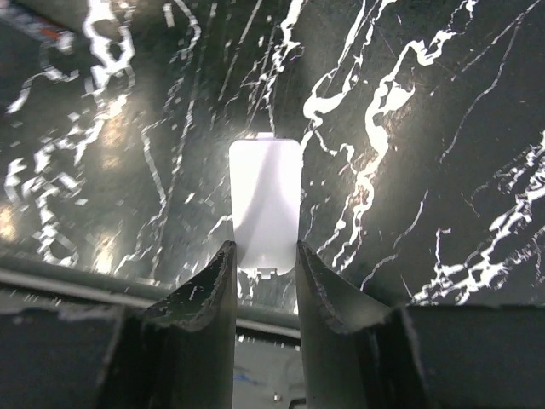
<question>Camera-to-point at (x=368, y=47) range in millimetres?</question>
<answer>Approx. 194 mm.</answer>
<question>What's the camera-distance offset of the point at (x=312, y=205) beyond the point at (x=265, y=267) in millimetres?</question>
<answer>Approx. 100 mm.</answer>
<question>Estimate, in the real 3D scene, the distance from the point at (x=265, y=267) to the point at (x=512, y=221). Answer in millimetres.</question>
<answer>Approx. 224 mm.</answer>
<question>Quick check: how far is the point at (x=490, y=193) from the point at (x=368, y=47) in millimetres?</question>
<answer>Approx. 146 mm.</answer>
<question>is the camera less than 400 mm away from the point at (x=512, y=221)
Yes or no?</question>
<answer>Yes.</answer>
